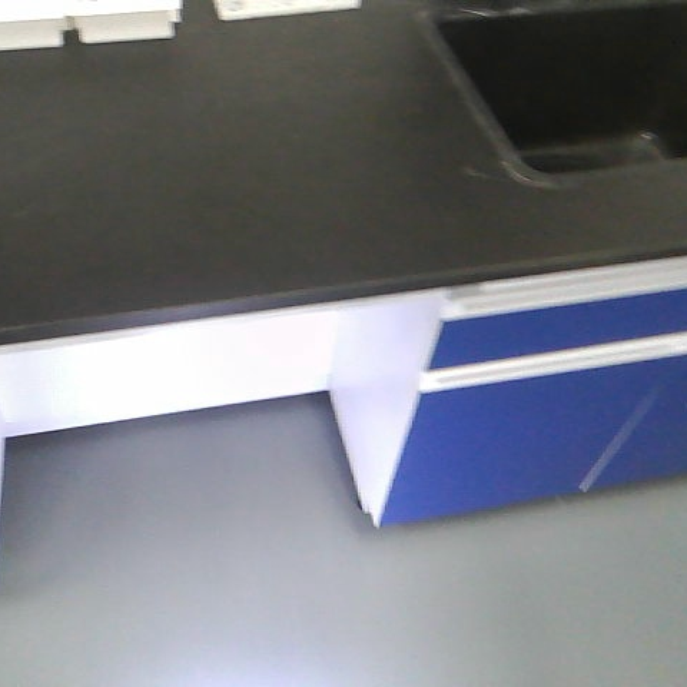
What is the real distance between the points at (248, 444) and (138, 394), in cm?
26.0
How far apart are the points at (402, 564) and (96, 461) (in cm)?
64.9
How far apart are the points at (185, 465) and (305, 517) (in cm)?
27.1
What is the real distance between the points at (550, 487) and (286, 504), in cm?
49.2
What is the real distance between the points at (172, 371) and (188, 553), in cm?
34.5
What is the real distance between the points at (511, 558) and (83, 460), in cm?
87.6
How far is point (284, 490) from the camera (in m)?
1.417
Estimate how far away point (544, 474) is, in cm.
114.8
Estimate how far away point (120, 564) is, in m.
1.313
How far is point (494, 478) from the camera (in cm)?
112.5
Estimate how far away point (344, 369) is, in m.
1.418
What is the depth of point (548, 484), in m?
1.183
